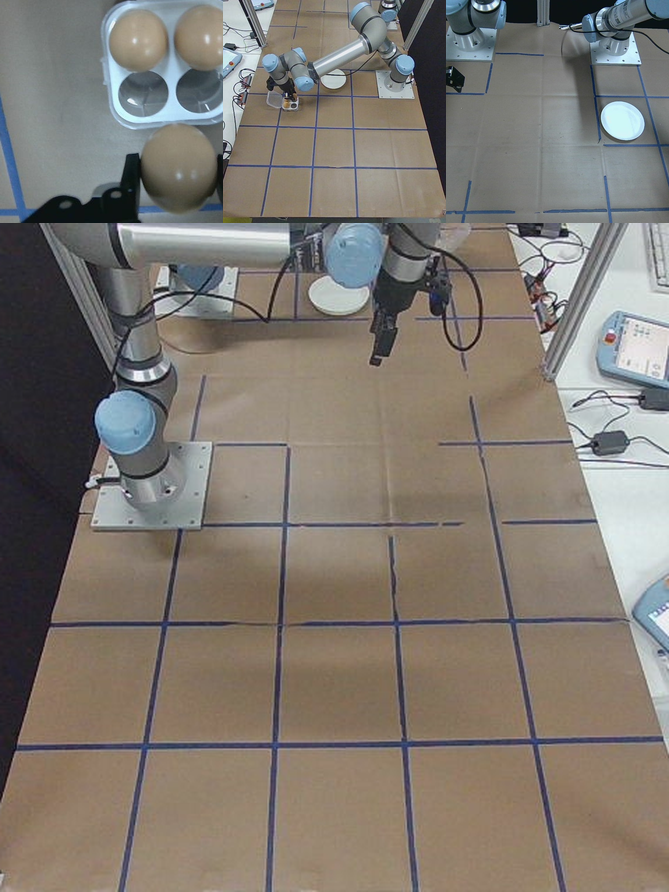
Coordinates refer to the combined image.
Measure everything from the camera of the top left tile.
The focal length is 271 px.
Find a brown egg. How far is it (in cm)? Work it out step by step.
Location: (179, 165)
Edges: (141, 168), (217, 168)
Span in pixels = 217 - 141 = 76 px
True span ≈ 3.8 cm
Distance from the camera = focal length × true span / span in pixels = 271 × 3.8 / 76 = 13.5 cm
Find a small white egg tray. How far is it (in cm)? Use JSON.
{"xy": [171, 117], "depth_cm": 22.5}
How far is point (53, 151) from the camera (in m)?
0.267
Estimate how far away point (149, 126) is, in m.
0.229
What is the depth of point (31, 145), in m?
0.265
